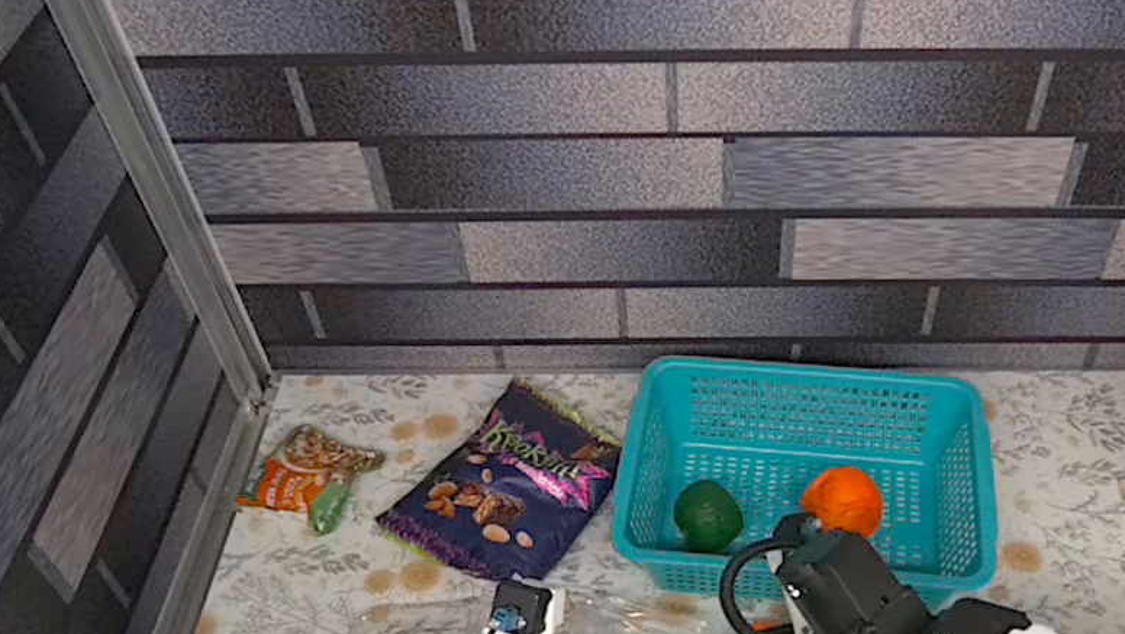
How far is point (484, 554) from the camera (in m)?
1.026
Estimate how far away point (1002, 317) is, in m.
1.228
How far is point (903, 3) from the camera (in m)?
0.947
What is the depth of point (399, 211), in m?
1.100
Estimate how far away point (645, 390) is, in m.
1.081
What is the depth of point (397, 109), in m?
1.016
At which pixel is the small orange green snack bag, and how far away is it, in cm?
(312, 473), 109.1 cm
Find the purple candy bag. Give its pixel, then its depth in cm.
(511, 496), 105.5 cm
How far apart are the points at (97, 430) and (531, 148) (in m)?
0.487
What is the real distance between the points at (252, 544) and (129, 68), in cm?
46.7
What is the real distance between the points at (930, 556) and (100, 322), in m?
0.826
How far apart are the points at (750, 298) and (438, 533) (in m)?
0.436
